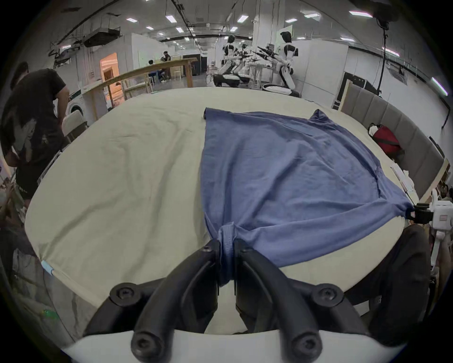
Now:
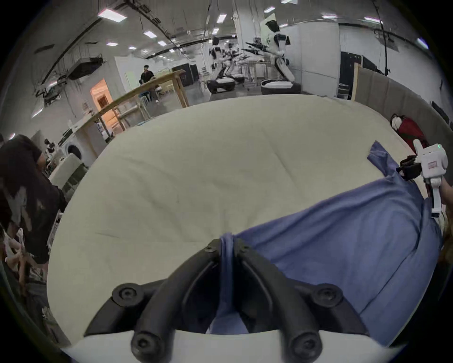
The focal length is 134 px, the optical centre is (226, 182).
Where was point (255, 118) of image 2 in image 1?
[245, 99]
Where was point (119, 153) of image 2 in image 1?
[135, 107]
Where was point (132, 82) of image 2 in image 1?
[141, 61]
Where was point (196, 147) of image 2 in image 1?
[200, 105]
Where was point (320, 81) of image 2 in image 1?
[318, 95]
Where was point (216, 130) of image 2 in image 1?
[216, 100]
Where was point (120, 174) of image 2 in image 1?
[139, 115]
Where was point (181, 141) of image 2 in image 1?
[190, 102]
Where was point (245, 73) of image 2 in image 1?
[251, 74]
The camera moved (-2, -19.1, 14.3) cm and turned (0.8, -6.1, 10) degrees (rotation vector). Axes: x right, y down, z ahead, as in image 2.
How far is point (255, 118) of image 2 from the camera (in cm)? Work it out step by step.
Match in image 1: (245, 99)
Lens distortion: too large to triangulate
Depth by eye ≈ 44.9 cm
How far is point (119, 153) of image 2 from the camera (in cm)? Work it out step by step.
Match in image 1: (135, 107)
Lens distortion: too large to triangulate
Depth by eye ≈ 48.7 cm
